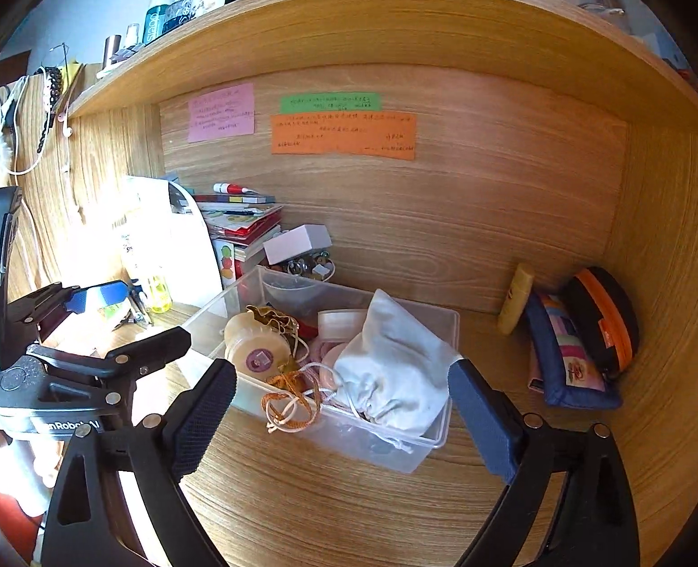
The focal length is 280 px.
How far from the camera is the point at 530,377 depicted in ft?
0.886

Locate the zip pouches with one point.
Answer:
(579, 345)

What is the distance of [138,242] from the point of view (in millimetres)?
314

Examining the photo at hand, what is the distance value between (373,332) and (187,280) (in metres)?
0.318

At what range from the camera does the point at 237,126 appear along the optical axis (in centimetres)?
36.0

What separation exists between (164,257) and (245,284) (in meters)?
0.178

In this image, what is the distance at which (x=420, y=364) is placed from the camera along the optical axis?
175 millimetres

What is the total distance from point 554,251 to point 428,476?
33.1 cm

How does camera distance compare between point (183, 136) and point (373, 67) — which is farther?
point (183, 136)

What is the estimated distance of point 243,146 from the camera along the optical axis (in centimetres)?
37.6

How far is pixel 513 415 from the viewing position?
68 millimetres

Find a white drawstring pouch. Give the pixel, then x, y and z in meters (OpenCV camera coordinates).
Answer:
(390, 367), at (0.027, 0.054, 0.171)

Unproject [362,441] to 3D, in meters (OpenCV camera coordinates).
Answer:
(0.011, 0.115, 0.179)

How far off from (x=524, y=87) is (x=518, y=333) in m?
0.342

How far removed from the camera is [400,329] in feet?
0.635

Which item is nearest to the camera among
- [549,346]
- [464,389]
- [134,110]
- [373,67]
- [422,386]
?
[464,389]

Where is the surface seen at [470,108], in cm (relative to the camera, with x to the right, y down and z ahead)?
(15.0, -21.4, 26.6)

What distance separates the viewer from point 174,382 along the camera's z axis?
0.266 m

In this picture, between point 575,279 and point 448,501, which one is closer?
point 448,501
